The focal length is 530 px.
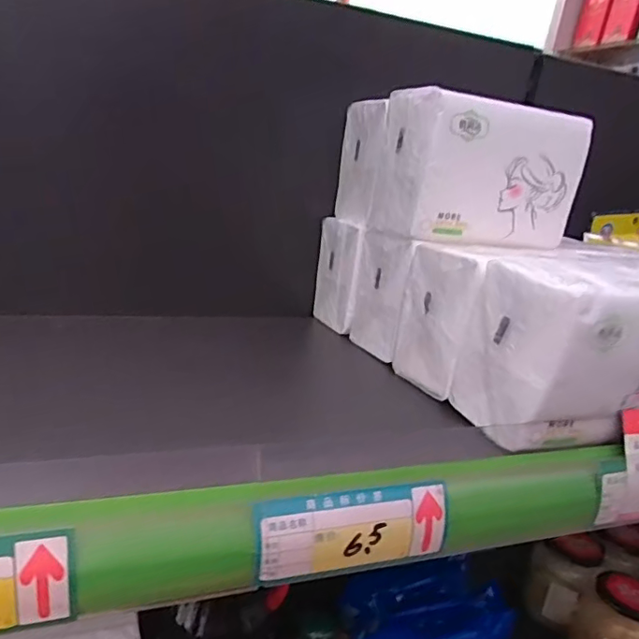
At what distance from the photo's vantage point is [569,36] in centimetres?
250.6

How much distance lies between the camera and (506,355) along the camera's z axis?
0.275 meters

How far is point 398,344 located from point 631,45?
2529 mm

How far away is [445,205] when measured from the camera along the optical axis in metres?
0.348

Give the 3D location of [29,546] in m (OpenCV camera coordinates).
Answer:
(-0.098, 0.077, 0.169)

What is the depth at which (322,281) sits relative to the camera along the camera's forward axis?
46.0cm

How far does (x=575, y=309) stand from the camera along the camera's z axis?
244 mm

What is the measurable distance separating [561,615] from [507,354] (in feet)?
1.806

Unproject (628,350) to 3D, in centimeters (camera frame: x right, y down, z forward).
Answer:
(14.6, 1.5, 26.4)

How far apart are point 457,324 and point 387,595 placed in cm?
36.1

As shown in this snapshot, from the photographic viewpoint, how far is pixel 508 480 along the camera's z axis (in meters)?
0.259

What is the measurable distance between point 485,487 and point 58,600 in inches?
7.43

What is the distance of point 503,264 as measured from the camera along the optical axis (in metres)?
0.281

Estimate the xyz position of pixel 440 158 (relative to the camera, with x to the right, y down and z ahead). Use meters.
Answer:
(0.072, -0.096, 0.335)

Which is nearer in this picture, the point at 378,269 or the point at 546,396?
the point at 546,396

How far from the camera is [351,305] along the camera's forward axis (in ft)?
1.381

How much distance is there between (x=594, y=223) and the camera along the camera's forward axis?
579mm

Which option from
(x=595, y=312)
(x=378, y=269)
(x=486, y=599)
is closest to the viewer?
(x=595, y=312)

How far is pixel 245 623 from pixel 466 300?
0.321m

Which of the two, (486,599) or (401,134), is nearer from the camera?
(401,134)

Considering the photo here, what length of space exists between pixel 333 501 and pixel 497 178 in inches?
9.33

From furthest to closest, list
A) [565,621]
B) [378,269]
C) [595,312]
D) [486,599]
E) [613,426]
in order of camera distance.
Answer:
[565,621] > [486,599] > [378,269] > [613,426] > [595,312]

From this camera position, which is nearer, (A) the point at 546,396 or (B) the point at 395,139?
(A) the point at 546,396
